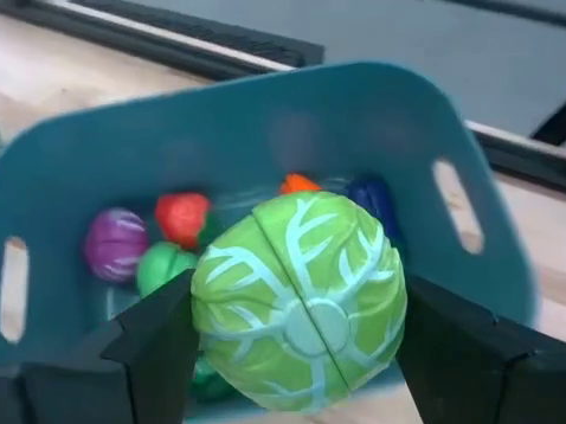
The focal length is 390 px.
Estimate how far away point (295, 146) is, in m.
0.297
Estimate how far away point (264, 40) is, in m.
0.424
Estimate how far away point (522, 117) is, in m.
1.339
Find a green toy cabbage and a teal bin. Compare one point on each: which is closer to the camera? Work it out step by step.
Green toy cabbage: at (297, 301), depth ≈ 7.9 cm
Teal bin: at (229, 130), depth ≈ 27.3 cm
Comparison: 7.9 < 27.3
Closer: green toy cabbage
